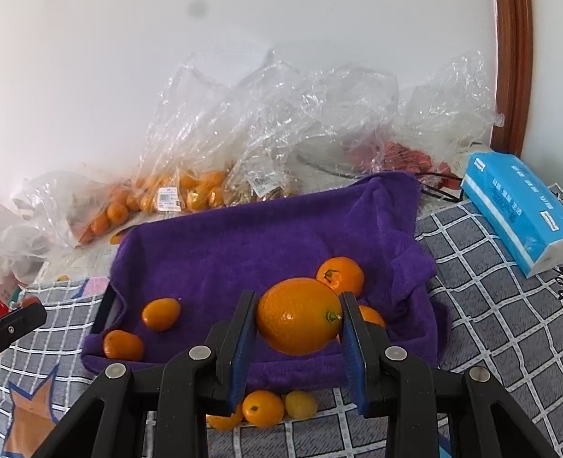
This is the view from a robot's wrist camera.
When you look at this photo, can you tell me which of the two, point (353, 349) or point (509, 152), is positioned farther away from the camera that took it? point (509, 152)
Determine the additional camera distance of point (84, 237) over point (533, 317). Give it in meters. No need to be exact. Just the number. 0.23
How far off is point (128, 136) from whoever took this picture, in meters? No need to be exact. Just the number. 0.45
